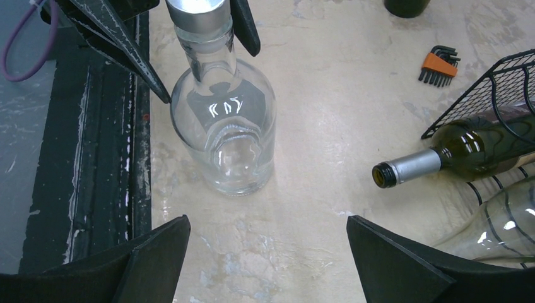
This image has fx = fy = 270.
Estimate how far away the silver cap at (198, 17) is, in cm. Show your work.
Real span ≈ 3.0 cm
Edges: (170, 17), (229, 17)
Span in pixels = 229 - 170 = 59 px
Distance = focal length × real span / span in pixels = 270 × 3.0 / 59 = 13.7 cm
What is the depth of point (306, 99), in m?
0.400
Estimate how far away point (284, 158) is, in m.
0.362
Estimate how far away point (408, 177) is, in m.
0.294
